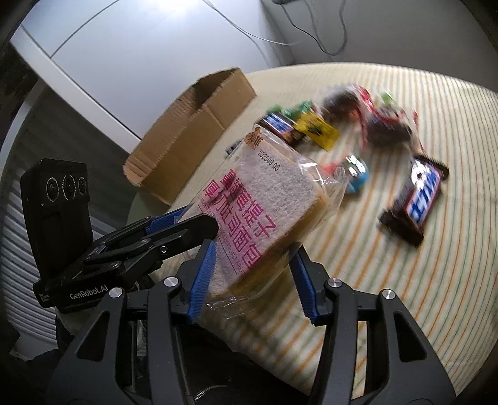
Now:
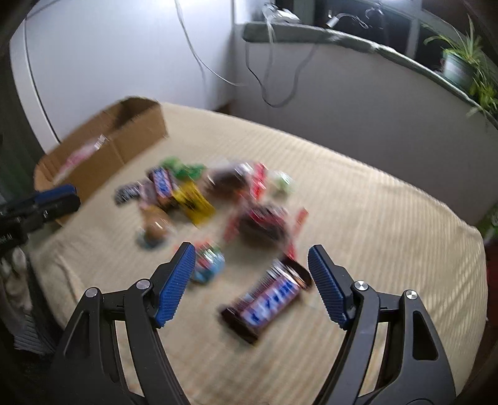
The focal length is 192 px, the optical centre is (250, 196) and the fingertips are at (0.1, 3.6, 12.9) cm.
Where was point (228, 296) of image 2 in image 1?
[380, 203]
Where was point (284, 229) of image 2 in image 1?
[410, 129]
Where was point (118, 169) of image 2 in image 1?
[220, 136]
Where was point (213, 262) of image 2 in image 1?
[361, 170]
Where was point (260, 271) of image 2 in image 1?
[402, 173]
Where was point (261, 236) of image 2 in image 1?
[391, 142]
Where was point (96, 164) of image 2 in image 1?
[195, 135]
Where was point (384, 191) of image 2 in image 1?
[465, 93]
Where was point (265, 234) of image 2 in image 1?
[396, 137]
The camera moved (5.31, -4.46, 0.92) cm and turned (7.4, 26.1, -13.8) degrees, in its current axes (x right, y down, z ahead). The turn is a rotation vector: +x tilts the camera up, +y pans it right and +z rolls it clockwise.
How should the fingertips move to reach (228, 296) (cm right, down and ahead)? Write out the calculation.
Same point in image 1: (380, 203)
Lens distortion: too large to triangulate
Estimated depth ~ 15.0 cm
Right of the camera ~ -1.9 cm
Down from the camera ~ 8.7 cm
From the fingertips = (right, down, depth) - fingertips = (-1.9, 8.7, 15.0) - (0.1, 3.6, 12.9) = (-2.0, 5.1, 2.1) cm
Would the fingertips close on that exact spot? no
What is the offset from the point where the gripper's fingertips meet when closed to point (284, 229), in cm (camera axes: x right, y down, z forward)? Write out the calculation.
Same point in image 1: (410, 129)
Lens distortion: too large to triangulate
Estimated depth ~ 16.8 cm
Right of the camera = (x - centre x) * depth / focal length = (284 - 250) * 16.8 / 192 = 3.0 cm
Down from the camera = (y - centre y) * depth / focal length = (229 - 196) * 16.8 / 192 = 2.9 cm
From the fingertips = (right, down, depth) - fingertips = (3.0, 2.9, 16.8) - (0.1, 3.6, 12.9) = (2.9, -0.7, 3.9) cm
Would the fingertips close on that exact spot? no
